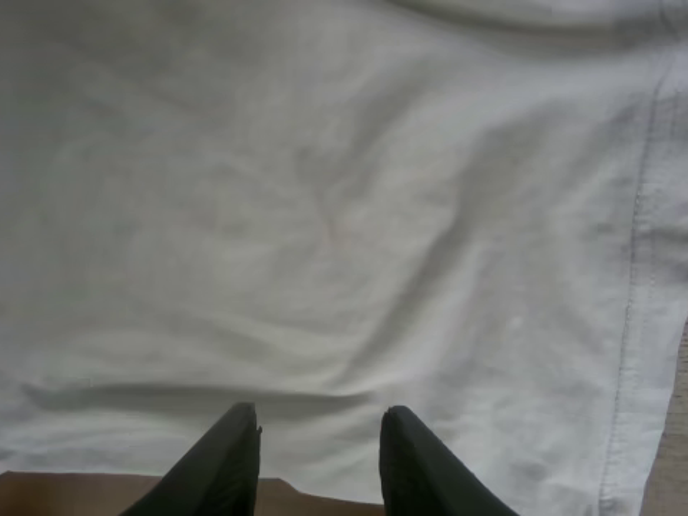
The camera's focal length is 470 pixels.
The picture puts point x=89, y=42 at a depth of 8 inches.
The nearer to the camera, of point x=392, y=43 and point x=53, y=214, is point x=392, y=43.
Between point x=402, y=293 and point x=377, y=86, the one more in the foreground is point x=377, y=86.
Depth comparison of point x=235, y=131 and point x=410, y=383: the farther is point x=410, y=383.
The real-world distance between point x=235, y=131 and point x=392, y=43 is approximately 3 inches.
